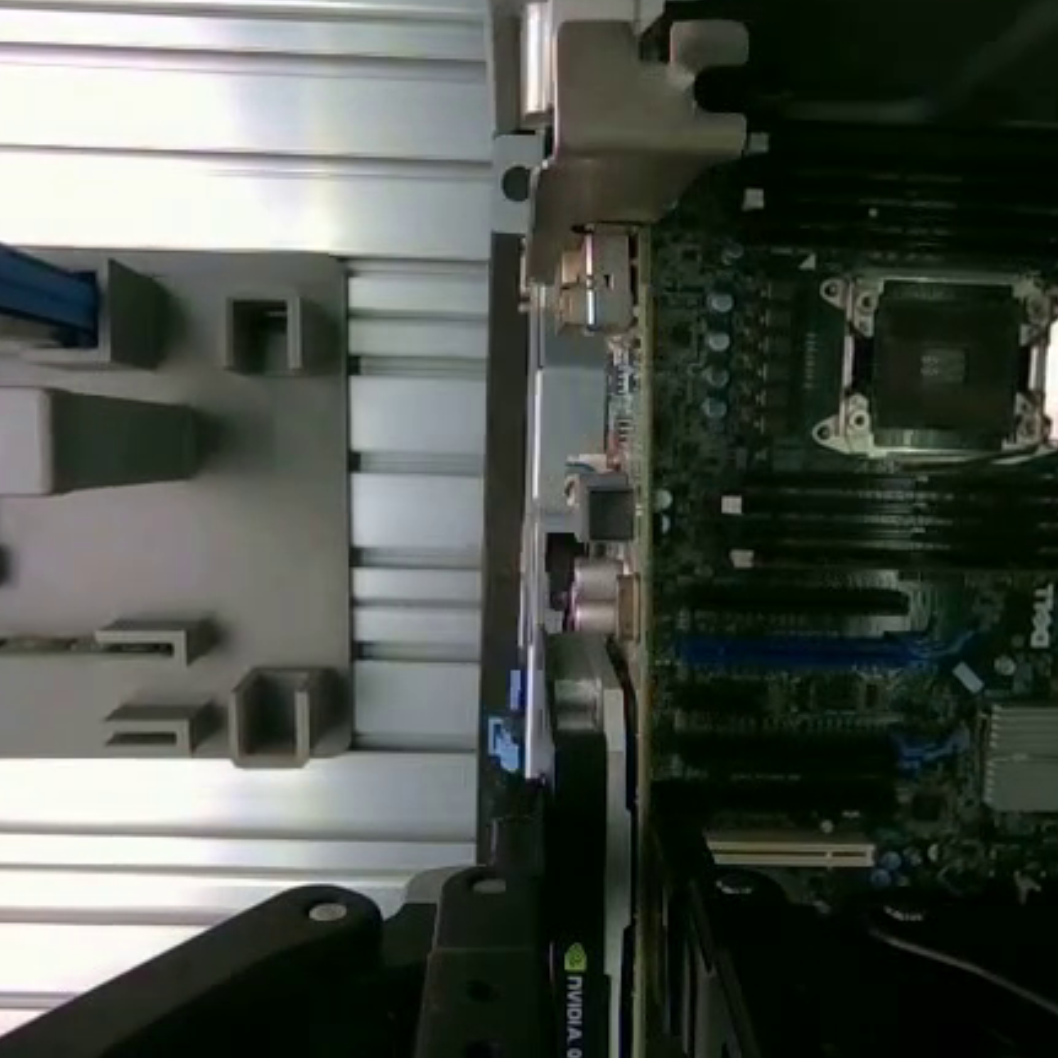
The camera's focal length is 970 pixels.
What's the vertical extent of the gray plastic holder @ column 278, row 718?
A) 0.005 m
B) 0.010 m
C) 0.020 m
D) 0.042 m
D) 0.042 m

